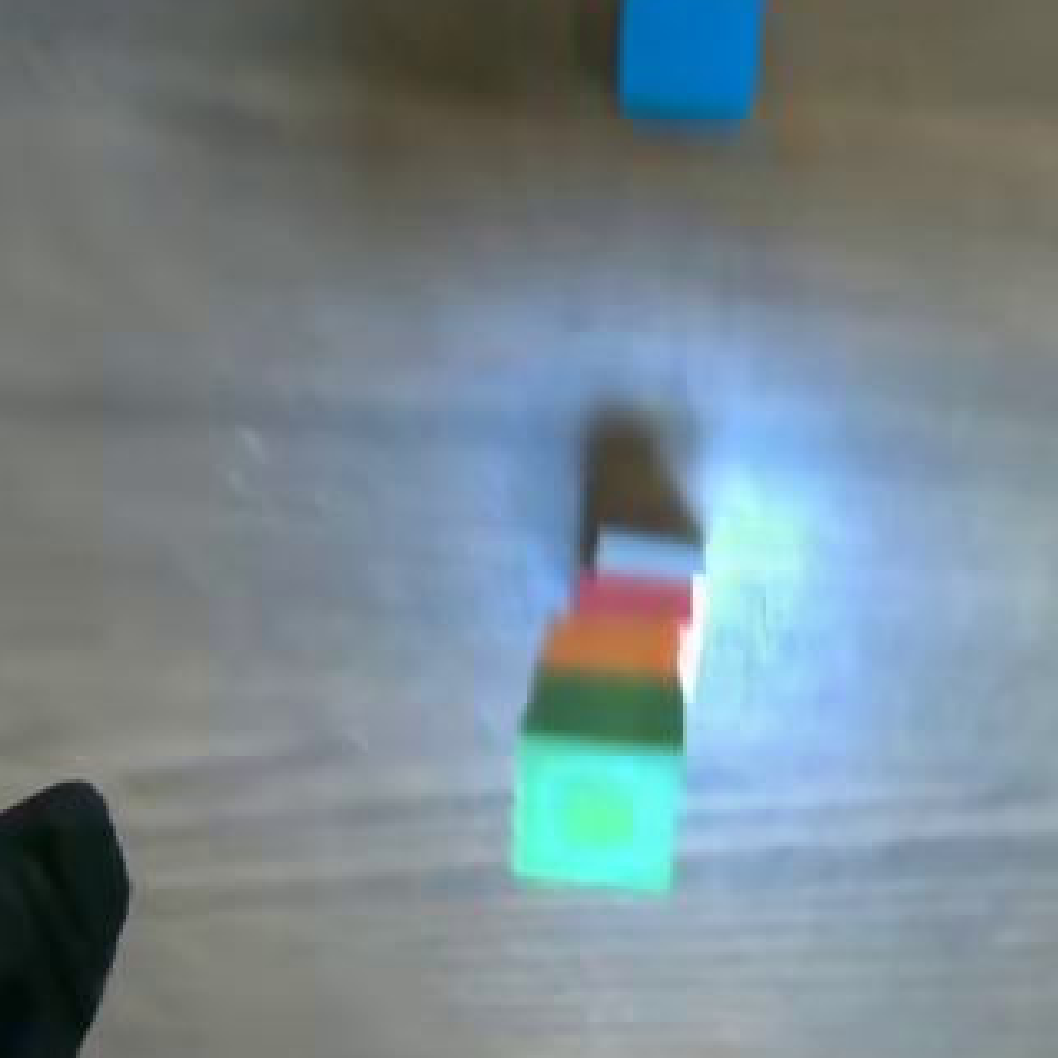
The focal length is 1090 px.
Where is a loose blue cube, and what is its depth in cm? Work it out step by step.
Pixel: (688, 31)
Opposite edges: (618, 31), (761, 31)
Apparent size = 761 - 618 = 143 px
True size: about 2.8 cm
Distance = focal length * true size / apparent size = 1090 * 2.8 / 143 = 21.3 cm
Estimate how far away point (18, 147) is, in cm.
24.5
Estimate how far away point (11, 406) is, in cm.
26.2
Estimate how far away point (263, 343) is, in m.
0.26
